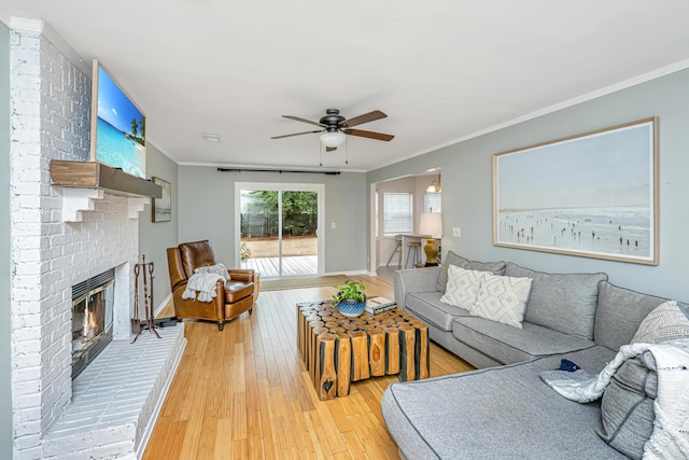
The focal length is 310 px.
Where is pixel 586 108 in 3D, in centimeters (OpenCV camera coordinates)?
(206, -104, 265)

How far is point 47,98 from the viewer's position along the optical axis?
1660 mm

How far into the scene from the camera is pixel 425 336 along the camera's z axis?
2.52 metres

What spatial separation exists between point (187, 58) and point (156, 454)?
93.9 inches

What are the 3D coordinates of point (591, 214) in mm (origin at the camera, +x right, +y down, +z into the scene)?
(2073, -126, 2605)

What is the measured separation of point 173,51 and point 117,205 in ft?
4.71

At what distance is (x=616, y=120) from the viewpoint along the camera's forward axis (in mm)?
2439

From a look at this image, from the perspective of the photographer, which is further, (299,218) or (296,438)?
(299,218)

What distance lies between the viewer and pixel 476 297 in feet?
9.68

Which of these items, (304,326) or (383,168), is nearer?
(304,326)

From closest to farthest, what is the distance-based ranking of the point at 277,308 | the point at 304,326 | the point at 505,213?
1. the point at 304,326
2. the point at 505,213
3. the point at 277,308

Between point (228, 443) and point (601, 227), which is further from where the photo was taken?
point (601, 227)

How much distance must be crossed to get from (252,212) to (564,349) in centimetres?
558

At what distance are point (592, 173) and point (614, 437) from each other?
2115 millimetres

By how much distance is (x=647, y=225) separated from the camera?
225 cm

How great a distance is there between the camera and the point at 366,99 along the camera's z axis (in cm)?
267

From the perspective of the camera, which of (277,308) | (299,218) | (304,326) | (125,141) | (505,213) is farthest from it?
(299,218)

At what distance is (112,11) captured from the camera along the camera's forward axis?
1.52 m

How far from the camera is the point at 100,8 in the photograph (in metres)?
1.50

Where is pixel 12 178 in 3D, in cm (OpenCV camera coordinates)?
(-165, -26, 155)

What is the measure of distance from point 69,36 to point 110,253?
151 centimetres

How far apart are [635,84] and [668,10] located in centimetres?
96

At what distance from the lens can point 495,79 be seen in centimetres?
230
